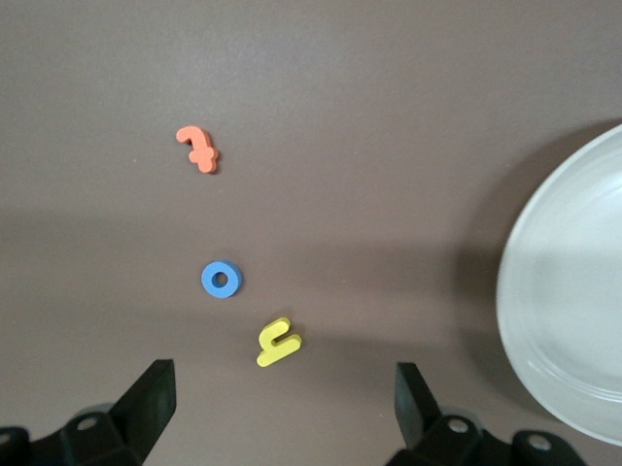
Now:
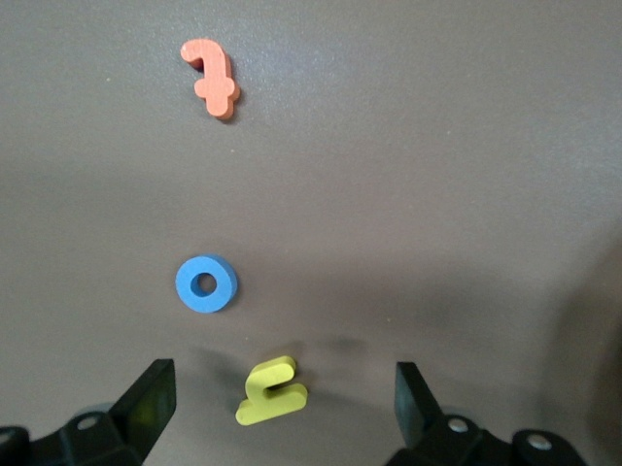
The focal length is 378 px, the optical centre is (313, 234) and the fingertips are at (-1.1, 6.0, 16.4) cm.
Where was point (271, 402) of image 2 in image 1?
[277, 348]
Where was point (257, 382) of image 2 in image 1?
[266, 337]
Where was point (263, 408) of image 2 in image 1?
[273, 353]
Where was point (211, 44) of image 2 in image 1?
[194, 129]
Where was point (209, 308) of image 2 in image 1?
[225, 294]
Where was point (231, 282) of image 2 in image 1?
[237, 276]
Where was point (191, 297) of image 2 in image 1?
[213, 289]
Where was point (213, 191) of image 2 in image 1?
[214, 219]
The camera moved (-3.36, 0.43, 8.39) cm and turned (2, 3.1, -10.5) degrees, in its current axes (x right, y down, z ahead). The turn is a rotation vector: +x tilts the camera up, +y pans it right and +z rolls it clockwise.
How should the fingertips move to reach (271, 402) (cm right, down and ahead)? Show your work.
Same point in image 1: (277, 348)
Lens distortion: small
Corrected for the turn = (277, 348) rotated by (-2, -3.1, 10.5) degrees = (234, 353)
Disparity in y = 353 − 402 = -49 px
Pixels from centre = 353 − 234 = 119 px
Depth = (focal length × move down − pixels from centre × move ahead) / disparity = (378 × 0.43 − 119 × 8.39) / (-49) = (162.54 − 998.41) / (-49) = -835.87 / (-49) = 17.1 cm
Right of the camera = (x − centre x) × depth / focal length = (271 − 313) × 17.1 / 378 = -1.9 cm
Down from the camera = (y − centre y) × depth / focal length = (402 − 234) × 17.1 / 378 = 7.6 cm
Offset = (right, down, depth) − fingertips = (-1.9, 7.6, 17.1) − (-1.1, 6.0, 16.4) = (-0.8, 1.6, 0.7) cm
Between the fingers? maybe
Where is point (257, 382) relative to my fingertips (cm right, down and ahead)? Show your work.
Same point in image 1: (266, 337)
Lens distortion: small
Corrected for the turn = (266, 337) rotated by (-2, -3.1, 10.5) degrees = (225, 340)
Disparity in y = 340 − 382 = -42 px
Pixels from centre = 340 − 234 = 106 px
Depth = (focal length × move down − pixels from centre × move ahead) / disparity = (378 × 0.43 − 106 × 8.39) / (-42) = (162.54 − 889.34) / (-42) = -726.8 / (-42) = 17.3 cm
Right of the camera = (x − centre x) × depth / focal length = (257 − 313) × 17.3 / 378 = -2.6 cm
Down from the camera = (y − centre y) × depth / focal length = (382 − 234) × 17.3 / 378 = 6.8 cm
Offset = (right, down, depth) − fingertips = (-2.6, 6.8, 17.3) − (-1.1, 6.0, 16.4) = (-1.5, 0.8, 0.9) cm
Between the fingers? maybe
